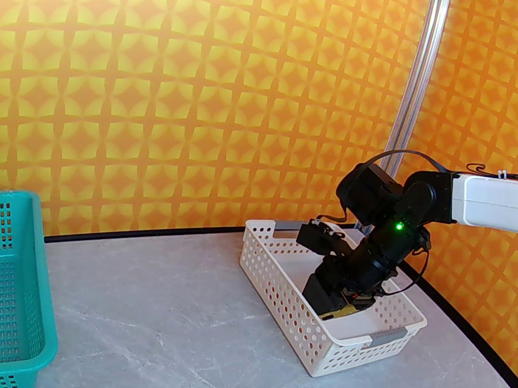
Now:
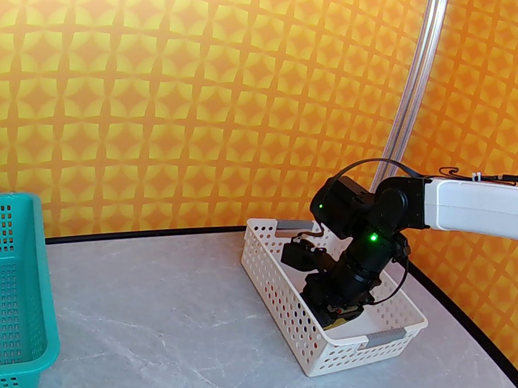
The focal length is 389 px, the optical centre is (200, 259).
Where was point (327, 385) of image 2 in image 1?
[324, 387]
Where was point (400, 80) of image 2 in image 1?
[400, 83]
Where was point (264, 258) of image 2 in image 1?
[264, 259]
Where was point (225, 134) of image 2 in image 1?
[225, 135]
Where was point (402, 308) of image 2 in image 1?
[401, 308]
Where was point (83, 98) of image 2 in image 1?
[83, 97]
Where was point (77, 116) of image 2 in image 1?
[78, 115]
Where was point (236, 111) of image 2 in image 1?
[236, 112]
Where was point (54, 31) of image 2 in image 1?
[55, 30]
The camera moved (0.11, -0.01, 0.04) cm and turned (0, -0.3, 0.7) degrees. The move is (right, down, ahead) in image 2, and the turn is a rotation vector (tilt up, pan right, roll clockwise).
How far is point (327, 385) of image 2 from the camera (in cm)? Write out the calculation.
In image 1: (324, 387)
Lens distortion: too large to triangulate
Depth ≈ 48.7 cm
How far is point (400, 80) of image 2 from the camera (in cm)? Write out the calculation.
In image 1: (400, 83)
Lens distortion: too large to triangulate
Depth ≈ 75.1 cm
